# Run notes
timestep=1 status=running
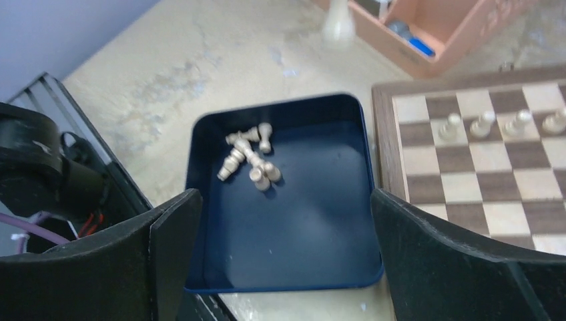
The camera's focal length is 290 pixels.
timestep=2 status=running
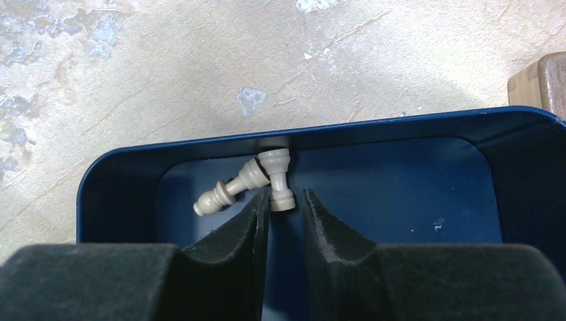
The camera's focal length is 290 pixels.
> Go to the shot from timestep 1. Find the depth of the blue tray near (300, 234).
~30.2 cm
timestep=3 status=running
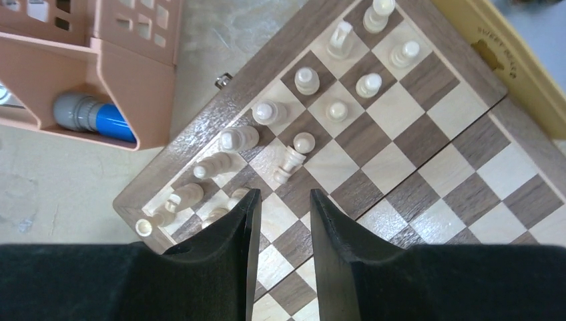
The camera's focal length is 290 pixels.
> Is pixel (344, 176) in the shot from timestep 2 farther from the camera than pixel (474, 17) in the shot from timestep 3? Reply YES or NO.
NO
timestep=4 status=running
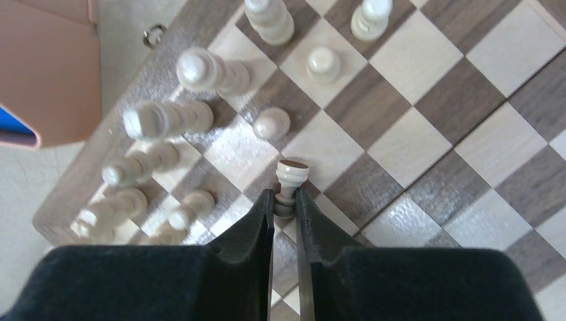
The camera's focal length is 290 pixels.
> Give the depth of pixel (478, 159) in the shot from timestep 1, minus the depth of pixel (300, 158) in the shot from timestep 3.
6.3 cm
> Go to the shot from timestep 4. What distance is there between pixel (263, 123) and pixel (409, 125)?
~7.1 cm
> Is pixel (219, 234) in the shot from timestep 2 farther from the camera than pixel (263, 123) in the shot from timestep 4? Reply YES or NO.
NO
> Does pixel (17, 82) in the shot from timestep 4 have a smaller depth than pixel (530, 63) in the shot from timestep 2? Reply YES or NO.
YES
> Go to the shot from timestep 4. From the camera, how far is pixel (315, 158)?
~14.8 cm
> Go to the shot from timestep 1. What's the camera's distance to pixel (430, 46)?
~35.8 cm
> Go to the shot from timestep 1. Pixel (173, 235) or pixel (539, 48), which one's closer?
pixel (173, 235)
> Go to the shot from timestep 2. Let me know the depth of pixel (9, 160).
~18.5 cm
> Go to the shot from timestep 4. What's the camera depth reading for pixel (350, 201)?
~15.0 cm
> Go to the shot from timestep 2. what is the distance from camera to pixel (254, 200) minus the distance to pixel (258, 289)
~2.3 cm
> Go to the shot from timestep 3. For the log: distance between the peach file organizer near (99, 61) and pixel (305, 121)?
~13.4 cm
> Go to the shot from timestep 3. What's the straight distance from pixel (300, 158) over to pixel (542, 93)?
~15.9 cm
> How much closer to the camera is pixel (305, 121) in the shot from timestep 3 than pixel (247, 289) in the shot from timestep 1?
3.9 cm
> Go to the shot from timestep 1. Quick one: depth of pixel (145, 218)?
~10.0 cm
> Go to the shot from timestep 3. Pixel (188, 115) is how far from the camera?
~25.0 cm
